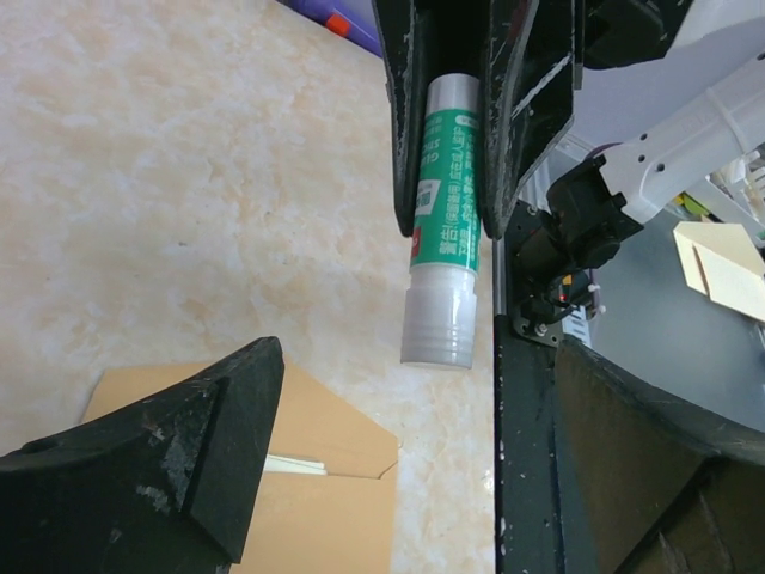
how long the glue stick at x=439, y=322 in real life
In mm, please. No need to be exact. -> about 85 mm
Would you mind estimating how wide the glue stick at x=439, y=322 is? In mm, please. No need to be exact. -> about 18 mm
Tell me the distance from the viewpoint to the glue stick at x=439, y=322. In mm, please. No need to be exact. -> about 135 mm
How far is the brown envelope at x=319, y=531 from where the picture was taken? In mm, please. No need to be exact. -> about 355 mm
